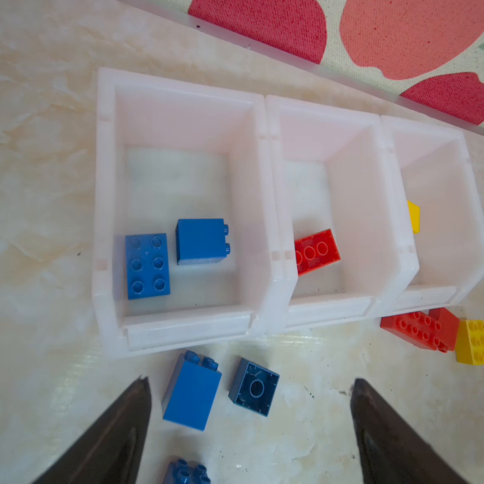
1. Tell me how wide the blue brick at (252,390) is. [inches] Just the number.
1.4
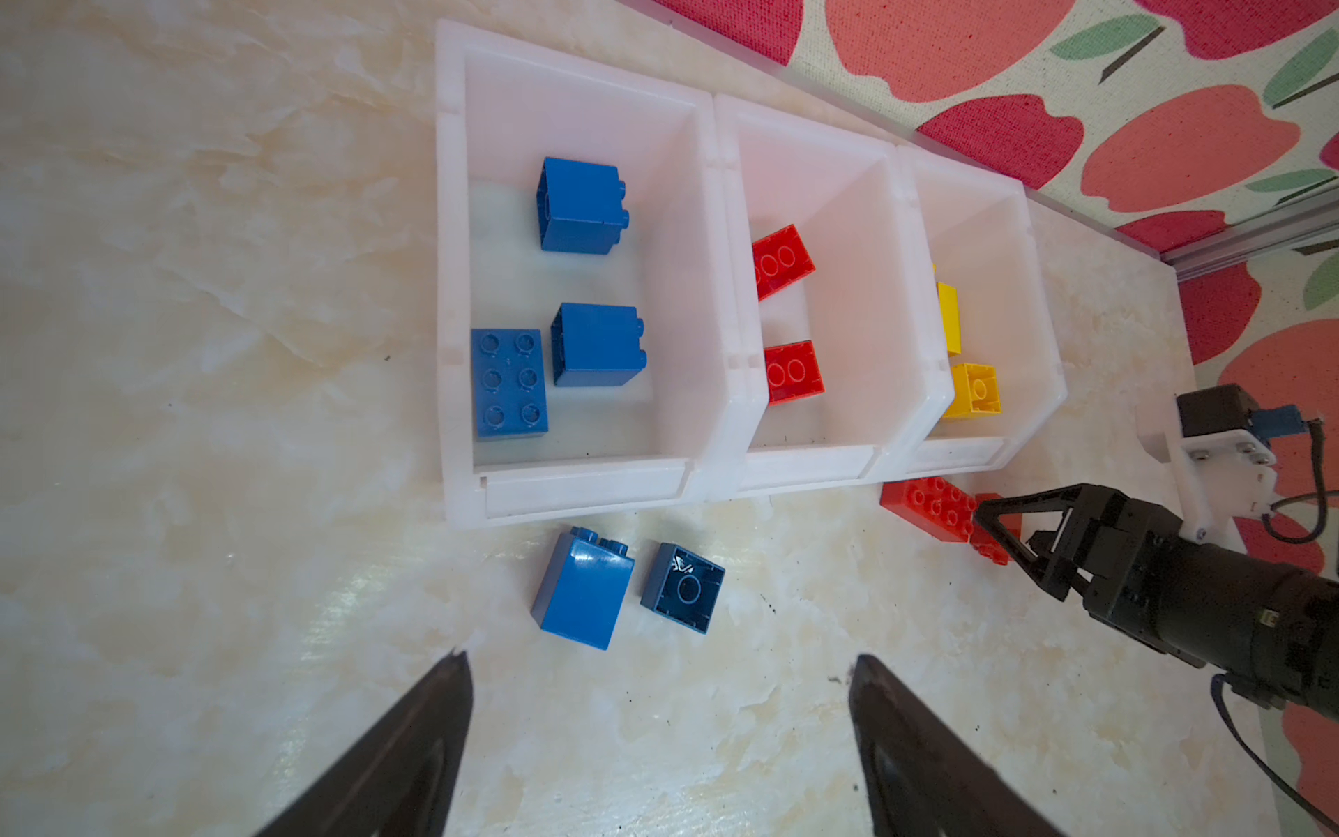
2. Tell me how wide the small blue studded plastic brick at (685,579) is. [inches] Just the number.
1.5
